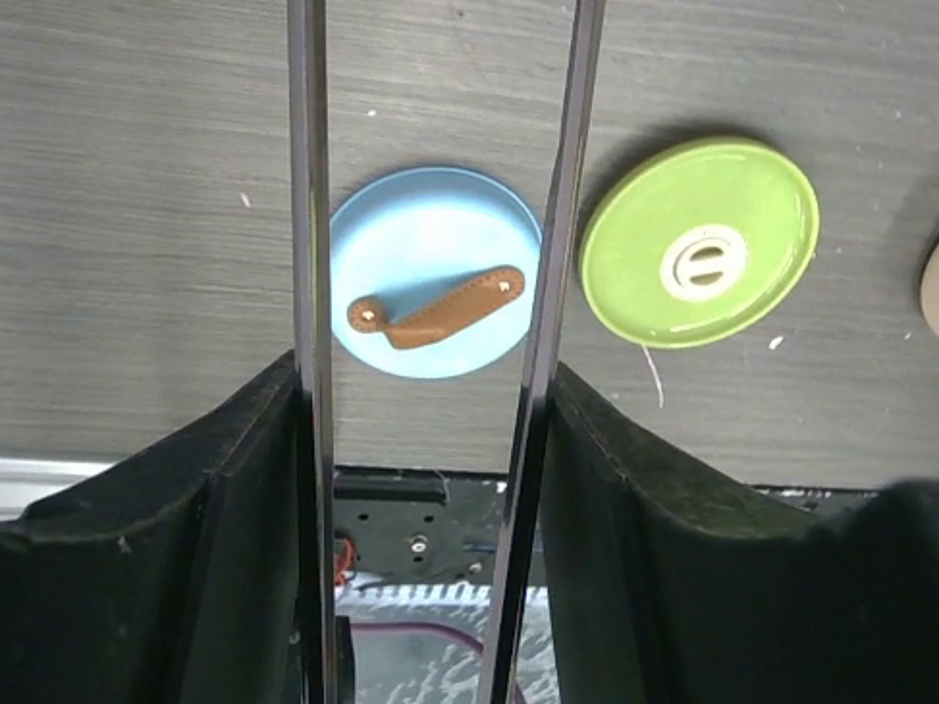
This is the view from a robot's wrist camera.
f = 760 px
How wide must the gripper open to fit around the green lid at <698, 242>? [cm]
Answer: 11.3 cm.
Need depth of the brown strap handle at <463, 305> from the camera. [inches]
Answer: 13.4 in.
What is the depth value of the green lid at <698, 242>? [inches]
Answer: 14.2 in.
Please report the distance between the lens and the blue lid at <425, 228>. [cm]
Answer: 32.8 cm.
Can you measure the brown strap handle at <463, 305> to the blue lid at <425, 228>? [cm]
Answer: 4.0 cm.
